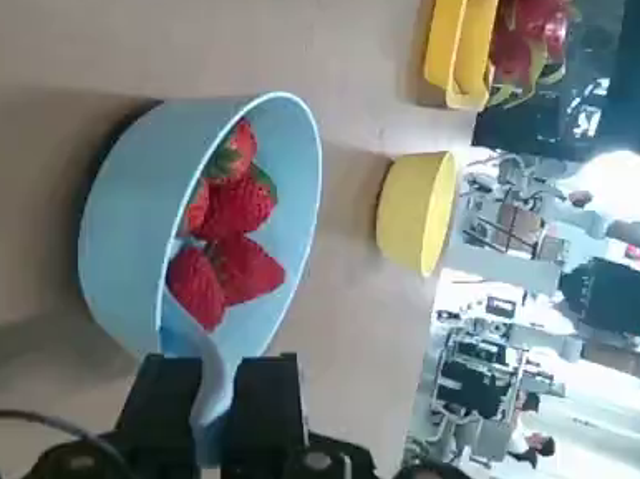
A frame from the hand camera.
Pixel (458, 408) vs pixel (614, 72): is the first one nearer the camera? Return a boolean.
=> false
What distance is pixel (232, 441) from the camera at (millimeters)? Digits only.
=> 118
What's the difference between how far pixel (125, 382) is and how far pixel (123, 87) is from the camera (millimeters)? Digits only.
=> 48
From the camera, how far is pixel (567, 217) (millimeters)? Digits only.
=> 2500
